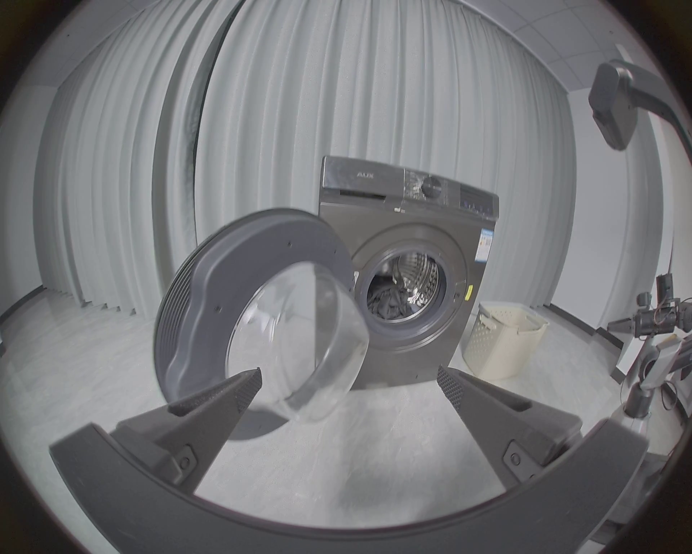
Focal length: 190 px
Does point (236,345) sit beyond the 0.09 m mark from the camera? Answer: Yes
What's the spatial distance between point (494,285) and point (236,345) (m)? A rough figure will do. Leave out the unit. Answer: 1.84
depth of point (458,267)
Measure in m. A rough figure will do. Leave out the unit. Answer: 0.58
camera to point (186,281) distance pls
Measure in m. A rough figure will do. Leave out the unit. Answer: 0.17
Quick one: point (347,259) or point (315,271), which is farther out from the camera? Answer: point (347,259)
